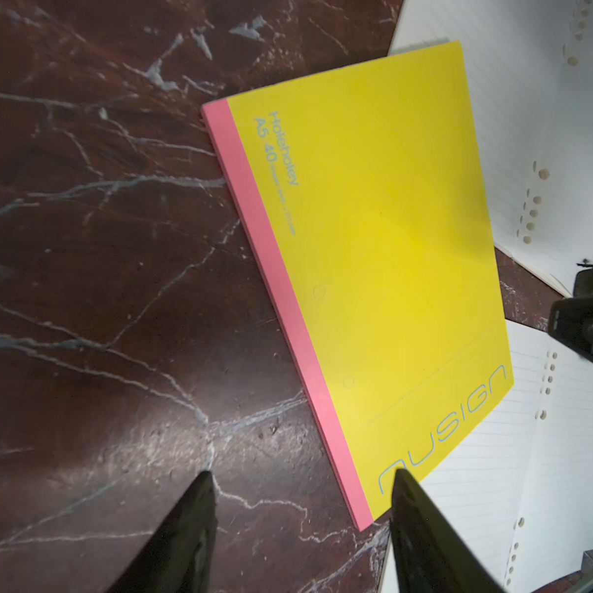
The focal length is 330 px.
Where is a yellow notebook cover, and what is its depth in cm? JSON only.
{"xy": [348, 149], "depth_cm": 15.7}
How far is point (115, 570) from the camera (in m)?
0.127
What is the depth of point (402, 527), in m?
0.083
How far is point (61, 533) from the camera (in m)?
0.117
